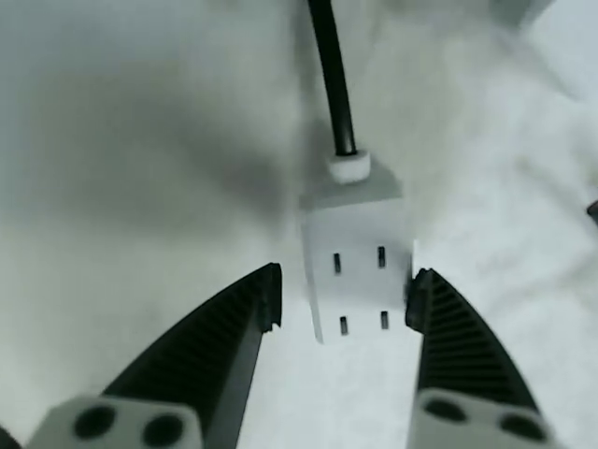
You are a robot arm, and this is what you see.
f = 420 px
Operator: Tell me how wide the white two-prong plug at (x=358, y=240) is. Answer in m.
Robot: 0.030 m
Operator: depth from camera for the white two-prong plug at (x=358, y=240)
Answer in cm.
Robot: 11.6 cm
